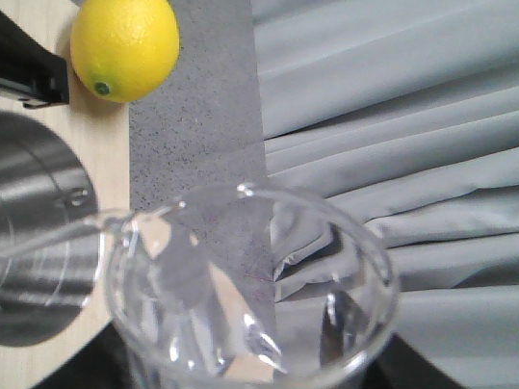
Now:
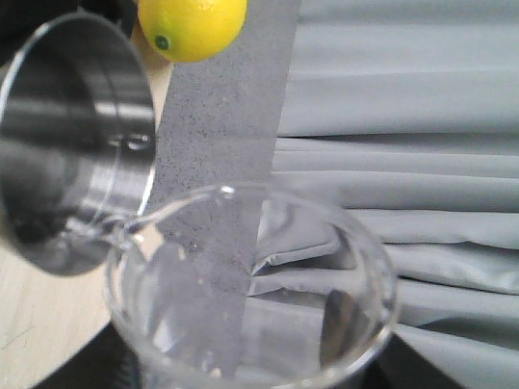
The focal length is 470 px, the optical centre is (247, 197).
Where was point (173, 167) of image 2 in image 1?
[160, 200]
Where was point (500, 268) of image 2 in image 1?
[518, 206]
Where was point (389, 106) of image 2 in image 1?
[364, 78]
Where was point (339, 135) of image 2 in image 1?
[324, 120]
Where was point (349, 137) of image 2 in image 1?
[333, 119]
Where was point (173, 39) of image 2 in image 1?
[112, 83]
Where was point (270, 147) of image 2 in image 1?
[259, 152]
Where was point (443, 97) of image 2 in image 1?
[414, 54]
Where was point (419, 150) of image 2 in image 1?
[405, 113]
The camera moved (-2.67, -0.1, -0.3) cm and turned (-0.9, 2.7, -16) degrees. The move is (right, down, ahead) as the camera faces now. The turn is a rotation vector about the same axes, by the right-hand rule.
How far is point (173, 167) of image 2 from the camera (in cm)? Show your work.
Same point in image 1: (160, 200)
Lens distortion: small
Corrected for the turn = (160, 200) rotated by (0.9, -2.7, 16) degrees = (141, 165)
Parallax in x = 141 − 173 = -32 px
Pixels from centre = 141 − 247 = -106 px
Depth = (focal length × move right − pixels from centre × move ahead) / parallax = (470 × (-2.67) − (-106) × (-0.3)) / (-32) = (-1254.9 − 31.8) / (-32) = -1286.7 / (-32) = 40.2 cm
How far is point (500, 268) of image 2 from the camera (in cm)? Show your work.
Same point in image 1: (518, 206)
Lens distortion: small
Corrected for the turn = (518, 206) rotated by (0.9, -2.7, 16) degrees = (478, 268)
Parallax in x = 478 − 500 = -22 px
Pixels from centre = 478 − 247 = 231 px
Depth = (focal length × move right − pixels from centre × move ahead) / parallax = (470 × (-2.67) − 231 × (-0.3)) / (-22) = (-1254.9 − (-69.3)) / (-22) = -1185.6 / (-22) = 53.9 cm
